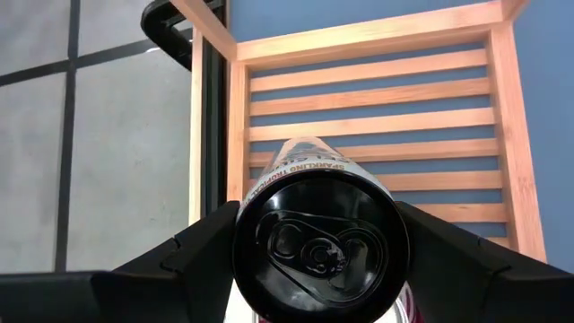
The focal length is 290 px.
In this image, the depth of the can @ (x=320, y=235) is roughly 88 millimeters.
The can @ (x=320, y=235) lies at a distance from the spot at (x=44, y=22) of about 2266 millimeters.
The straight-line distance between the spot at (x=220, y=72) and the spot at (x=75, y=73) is 1649 millimeters.
